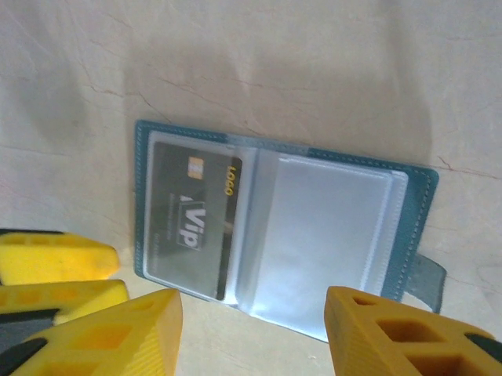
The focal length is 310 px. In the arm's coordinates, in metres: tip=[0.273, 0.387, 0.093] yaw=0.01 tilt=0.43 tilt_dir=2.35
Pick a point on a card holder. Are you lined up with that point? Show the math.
Card holder: pixel (319, 221)
Going straight down, the gripper lands at: (292, 239)
Gap right in the image ≈ 0.013 m
Gap up in the image ≈ 0.010 m
Image right, in the arm's axes = (cos(yaw), sin(yaw)) = (cos(0.01), sin(0.01)) = (1.000, 0.010)
Image up, in the arm's axes = (-sin(yaw), cos(yaw)) = (-0.010, 1.000)
Move = gap right × image right + gap up × image up = 0.013 × (1.000, 0.010) + 0.010 × (-0.010, 1.000) = (0.013, 0.010) m
Goal = tip + move = (0.273, 0.387) + (0.013, 0.010) = (0.286, 0.397) m
Distance to move = √(0.013² + 0.010²) = 0.016 m
Lined up (within 0.02 m)? 0.016 < 0.02, so yes
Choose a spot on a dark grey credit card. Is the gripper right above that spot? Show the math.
Dark grey credit card: pixel (194, 191)
Going straight down, the gripper lands at: (292, 239)
Gap right in the image ≈ -0.054 m
Gap up in the image ≈ 0.023 m
Image right, in the arm's axes = (cos(yaw), sin(yaw)) = (cos(0.01), sin(0.01)) = (1.000, 0.010)
Image up, in the arm's axes = (-sin(yaw), cos(yaw)) = (-0.010, 1.000)
Move = gap right × image right + gap up × image up = -0.054 × (1.000, 0.010) + 0.023 × (-0.010, 1.000) = (-0.054, 0.022) m
Goal = tip + move = (0.273, 0.387) + (-0.054, 0.022) = (0.219, 0.409) m
Distance to move = √((-0.054)² + 0.022²) = 0.058 m
Lined up (within 0.02 m)? 0.058 ≥ 0.02, so no
